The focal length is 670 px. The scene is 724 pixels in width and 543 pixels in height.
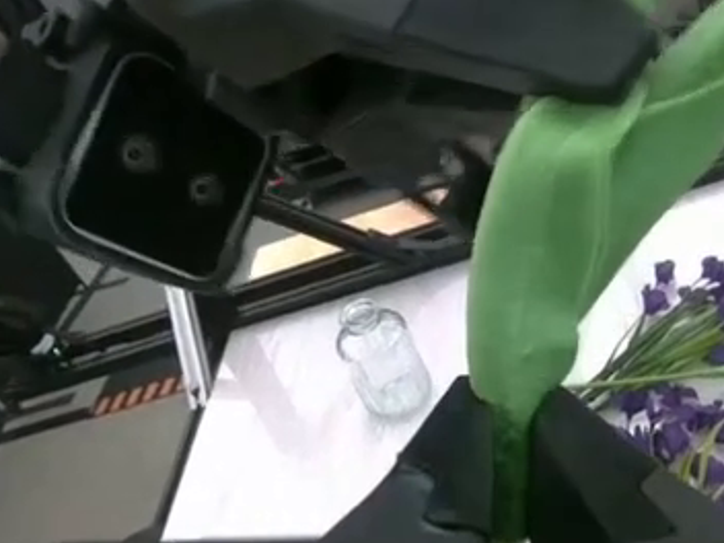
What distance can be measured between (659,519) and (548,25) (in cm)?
6.6

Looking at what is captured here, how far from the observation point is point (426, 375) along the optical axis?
0.57m

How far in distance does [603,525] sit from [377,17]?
7.9 centimetres

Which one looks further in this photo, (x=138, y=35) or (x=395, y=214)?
(x=395, y=214)

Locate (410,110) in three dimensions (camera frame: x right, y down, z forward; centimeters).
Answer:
(0.9, -3.0, 12.2)

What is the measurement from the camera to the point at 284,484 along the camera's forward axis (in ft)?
1.80

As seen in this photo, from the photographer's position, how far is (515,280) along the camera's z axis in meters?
0.09

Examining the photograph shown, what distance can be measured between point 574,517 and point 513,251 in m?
0.04

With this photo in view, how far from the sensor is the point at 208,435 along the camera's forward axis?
0.64m

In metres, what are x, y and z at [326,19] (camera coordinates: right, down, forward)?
(-0.005, -0.040, 0.107)

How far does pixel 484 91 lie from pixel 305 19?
0.03 metres

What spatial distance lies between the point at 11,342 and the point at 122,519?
1.27 m

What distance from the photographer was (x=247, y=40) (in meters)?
0.12

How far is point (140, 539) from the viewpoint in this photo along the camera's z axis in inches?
21.22

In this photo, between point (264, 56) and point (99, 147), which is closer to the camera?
point (264, 56)

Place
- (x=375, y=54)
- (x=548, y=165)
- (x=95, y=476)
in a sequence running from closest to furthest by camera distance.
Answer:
(x=548, y=165) → (x=375, y=54) → (x=95, y=476)

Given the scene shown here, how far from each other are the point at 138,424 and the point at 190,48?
2.30 meters

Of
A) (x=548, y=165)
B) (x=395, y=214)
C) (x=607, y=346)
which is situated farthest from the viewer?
(x=395, y=214)

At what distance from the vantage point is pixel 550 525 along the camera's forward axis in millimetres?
79

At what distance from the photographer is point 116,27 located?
147mm

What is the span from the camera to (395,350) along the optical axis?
1.732 ft

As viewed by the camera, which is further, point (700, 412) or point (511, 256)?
point (700, 412)

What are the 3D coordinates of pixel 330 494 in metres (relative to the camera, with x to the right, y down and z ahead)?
(-0.023, 0.173, 0.518)
